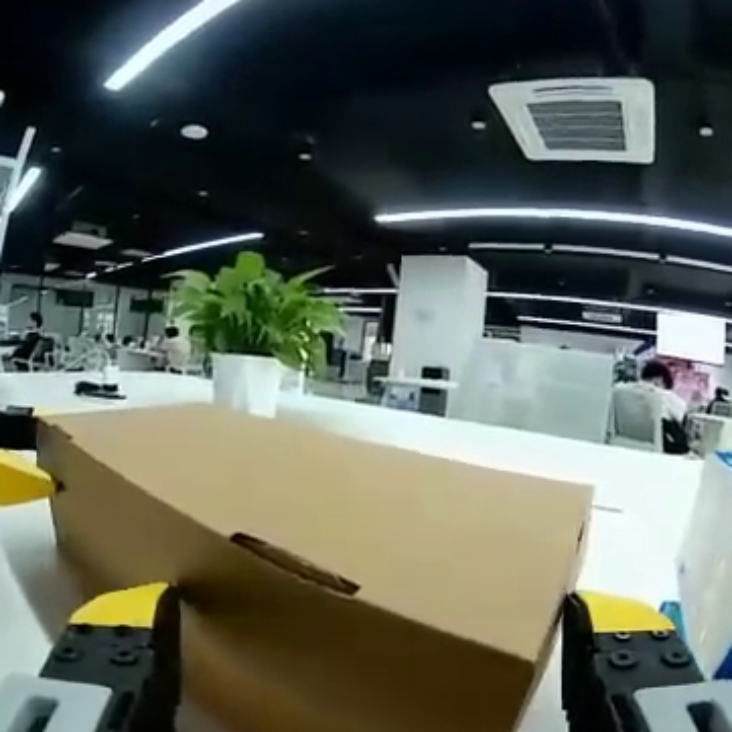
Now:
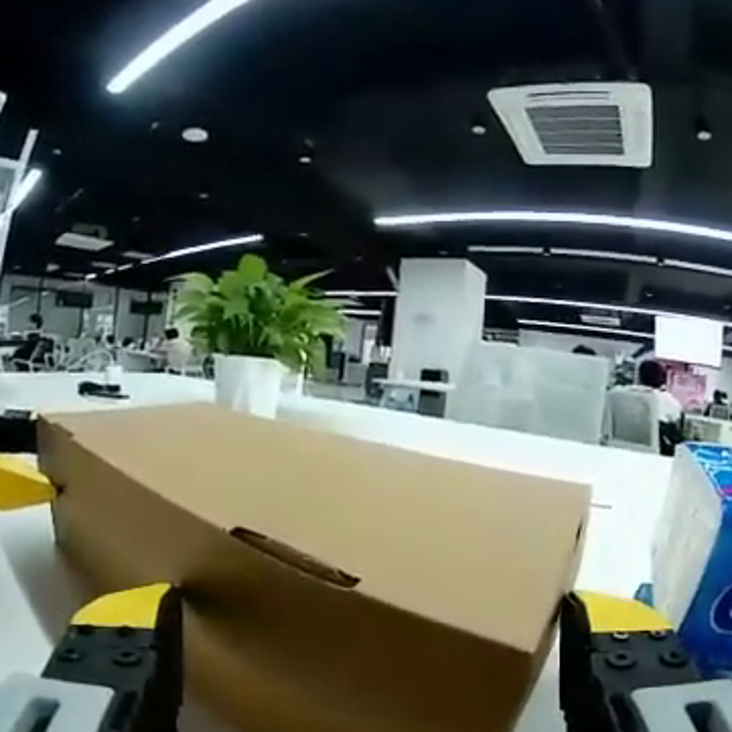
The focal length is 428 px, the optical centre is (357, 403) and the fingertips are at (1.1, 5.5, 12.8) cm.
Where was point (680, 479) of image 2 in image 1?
[714, 493]
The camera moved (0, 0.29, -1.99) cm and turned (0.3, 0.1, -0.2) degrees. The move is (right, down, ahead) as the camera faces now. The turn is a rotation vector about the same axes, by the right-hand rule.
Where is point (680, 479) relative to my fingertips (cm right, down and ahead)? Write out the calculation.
Same point in image 1: (714, 493)
Lens distortion: too large to triangulate
Depth ≈ 13.3 cm
Right of the camera ≈ 12.9 cm
Down from the camera ≈ 3.0 cm
From the fingertips = (right, down, depth) − fingertips = (12.9, 3.0, 13.3) − (1.1, 5.5, 12.8) = (11.8, -2.5, 0.5) cm
Between the fingers? no
